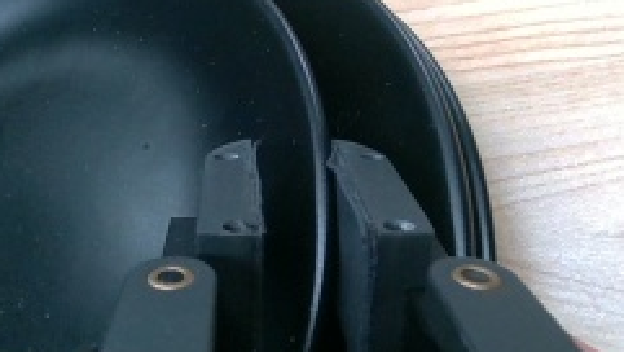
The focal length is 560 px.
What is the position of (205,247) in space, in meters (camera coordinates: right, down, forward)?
(-0.014, 0.009, 0.074)

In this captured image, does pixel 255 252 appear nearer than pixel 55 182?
Yes

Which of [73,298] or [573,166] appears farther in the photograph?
[73,298]

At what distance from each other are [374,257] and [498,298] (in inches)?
0.60

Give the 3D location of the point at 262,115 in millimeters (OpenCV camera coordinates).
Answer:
(-11, -13, 122)

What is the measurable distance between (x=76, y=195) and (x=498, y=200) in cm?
11.8

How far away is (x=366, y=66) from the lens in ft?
0.370

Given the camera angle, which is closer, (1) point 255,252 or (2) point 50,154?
(1) point 255,252

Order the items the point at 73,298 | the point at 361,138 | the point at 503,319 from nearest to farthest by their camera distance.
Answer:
the point at 503,319 < the point at 361,138 < the point at 73,298

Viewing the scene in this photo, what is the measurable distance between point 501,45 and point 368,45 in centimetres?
5.3

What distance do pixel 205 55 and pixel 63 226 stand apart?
0.068 meters

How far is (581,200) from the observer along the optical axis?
123 mm

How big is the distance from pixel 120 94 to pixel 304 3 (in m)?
0.068

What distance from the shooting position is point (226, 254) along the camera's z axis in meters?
0.074

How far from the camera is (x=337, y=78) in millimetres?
121

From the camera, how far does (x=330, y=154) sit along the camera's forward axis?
0.097m

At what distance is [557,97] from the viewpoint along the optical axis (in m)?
0.136

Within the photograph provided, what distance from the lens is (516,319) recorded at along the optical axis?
0.216ft

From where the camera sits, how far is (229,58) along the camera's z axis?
14.0 centimetres

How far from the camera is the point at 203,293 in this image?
6.5 centimetres

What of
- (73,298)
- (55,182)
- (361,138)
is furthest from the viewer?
(55,182)

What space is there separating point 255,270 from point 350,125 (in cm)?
4.6

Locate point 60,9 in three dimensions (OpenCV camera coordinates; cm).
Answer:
(-8.6, -5.8, 18.3)
